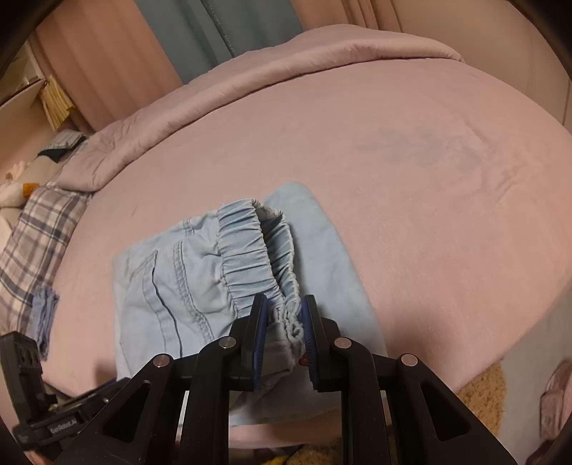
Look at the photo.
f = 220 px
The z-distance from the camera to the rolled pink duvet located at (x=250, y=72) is 48.5 centimetres.
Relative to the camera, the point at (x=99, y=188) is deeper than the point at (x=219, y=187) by 36.9 centimetres.
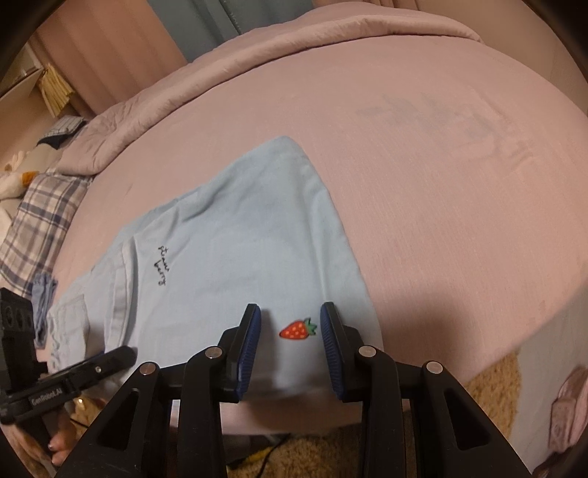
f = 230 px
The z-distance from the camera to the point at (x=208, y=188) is 19.6 centimetres.
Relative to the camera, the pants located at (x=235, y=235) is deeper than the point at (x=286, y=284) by 3.1 centimetres.
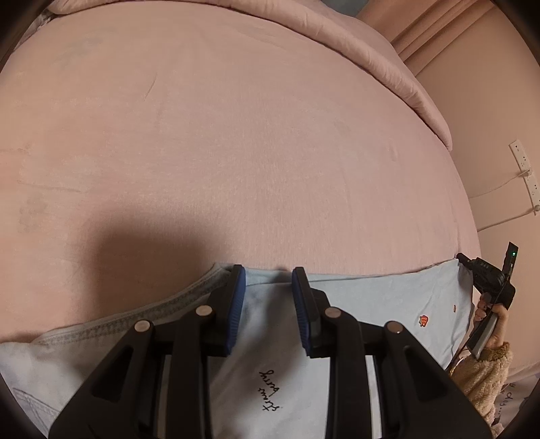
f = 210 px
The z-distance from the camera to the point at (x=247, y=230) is 12.2 centimetres.
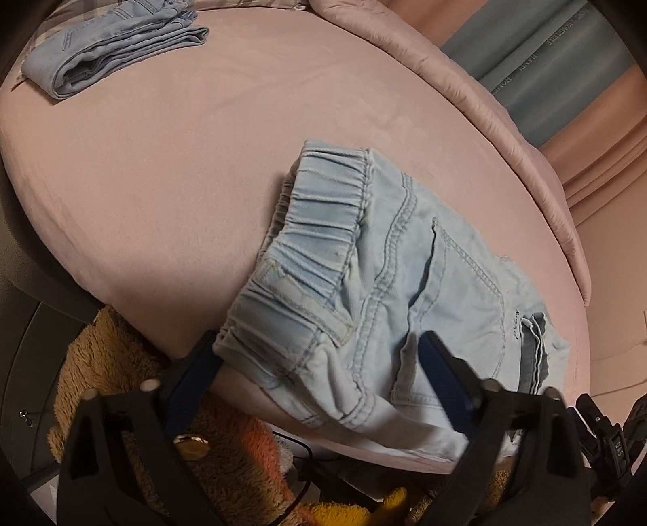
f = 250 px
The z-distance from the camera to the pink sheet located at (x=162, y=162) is 10.8 centimetres.
